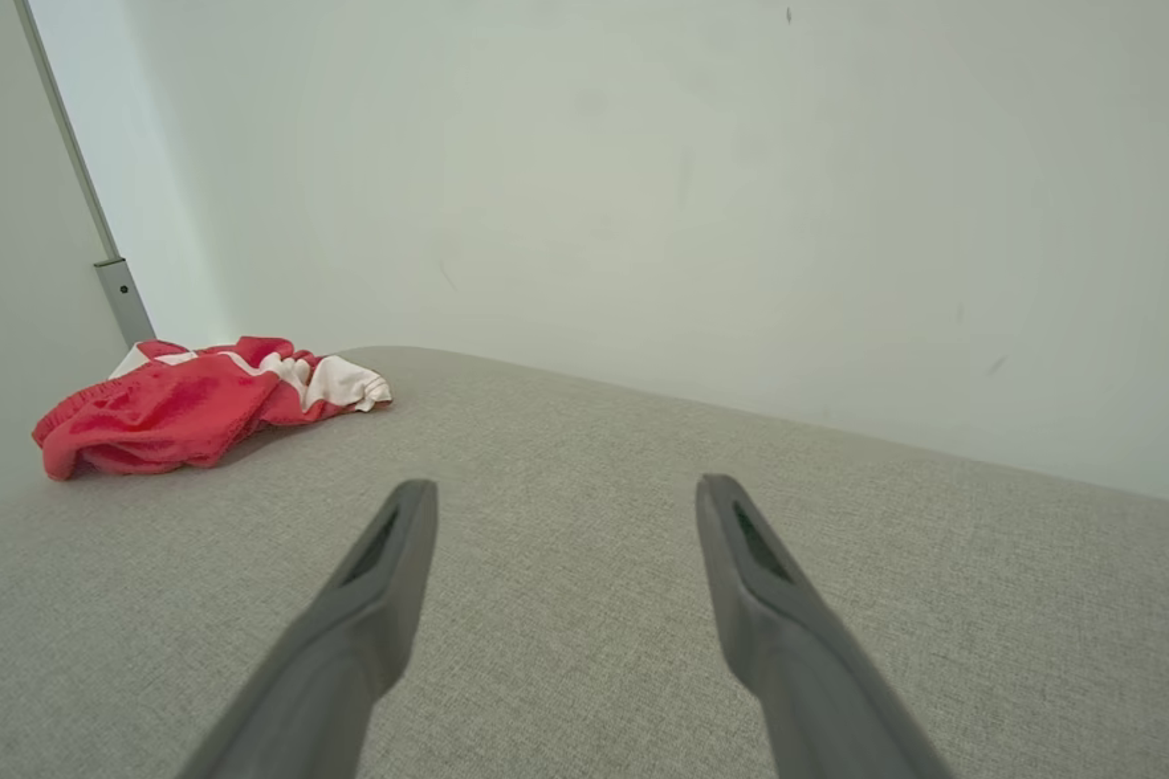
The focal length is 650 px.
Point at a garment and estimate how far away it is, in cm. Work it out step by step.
Position in the image: (184, 400)
Opposite edges: (46, 414), (389, 390)
Apparent span = sqrt((389 - 46)^2 + (414 - 390)^2) = 344 px
Actual span ≈ 21.5 cm
Depth = focal length * actual span / apparent span = 650 * 21.5 / 344 = 40.6 cm
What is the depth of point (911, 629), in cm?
24.3
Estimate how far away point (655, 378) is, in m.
0.676
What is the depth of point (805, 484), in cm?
33.7
